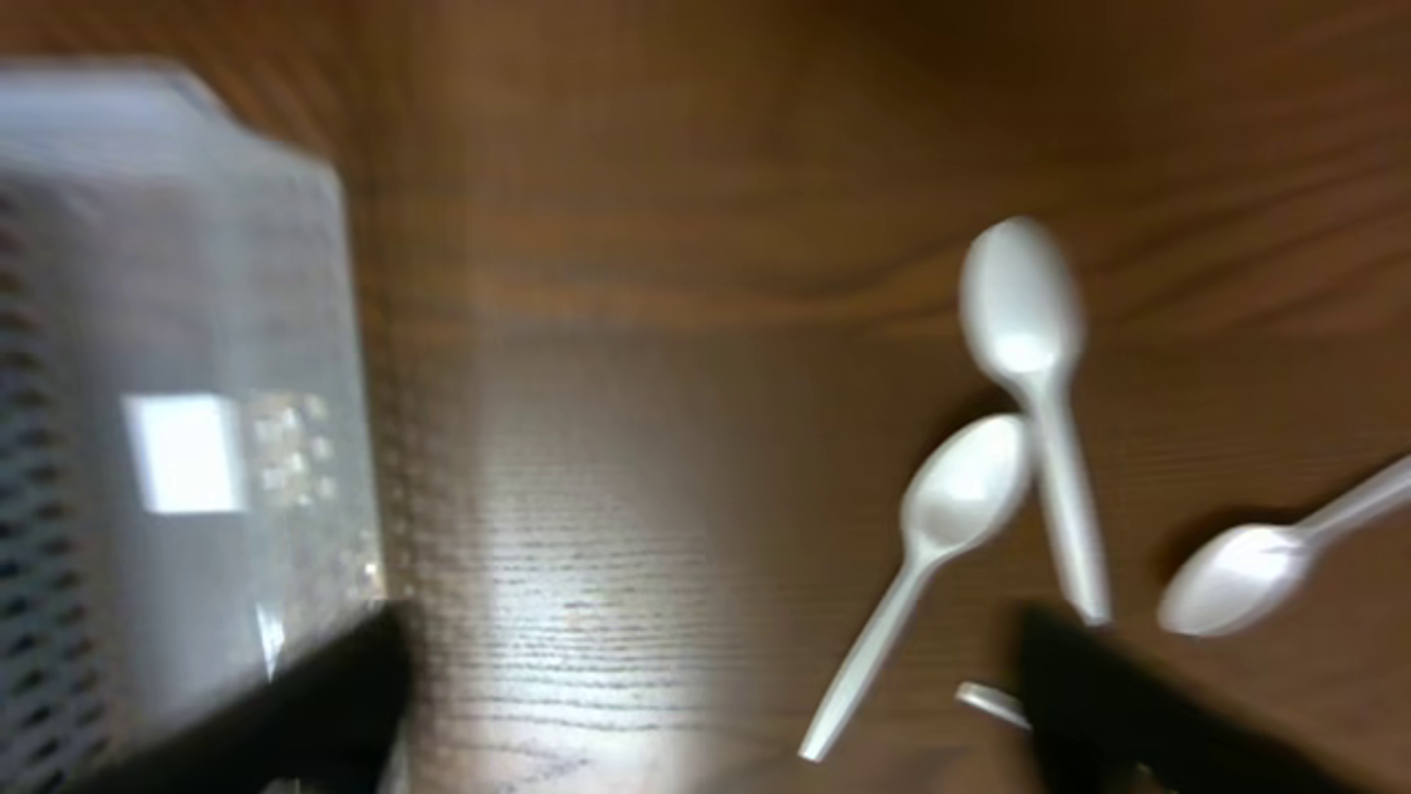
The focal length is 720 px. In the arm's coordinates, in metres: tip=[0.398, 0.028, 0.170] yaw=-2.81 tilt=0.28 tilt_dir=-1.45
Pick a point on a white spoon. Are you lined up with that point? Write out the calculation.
White spoon: pixel (1242, 574)
Going straight down, the gripper lands at: (672, 411)
Gap right in the image ≈ 0.234 m
Gap up in the image ≈ -0.068 m
Image right, in the arm's axes = (cos(yaw), sin(yaw)) = (cos(-2.81), sin(-2.81)) = (-0.946, -0.326)
Image up, in the arm's axes = (-sin(yaw), cos(yaw)) = (0.326, -0.946)
Move = gap right * image right + gap up * image up = 0.234 * (-0.946, -0.326) + (-0.068) * (0.326, -0.946) = (-0.244, -0.012) m
Target = tip + move = (0.398, 0.028) + (-0.244, -0.012) = (0.154, 0.016) m
Distance to move = sqrt((-0.244)^2 + (-0.012)^2) = 0.244 m
Lined up (within 0.02 m)? 0.244 >= 0.02, so no
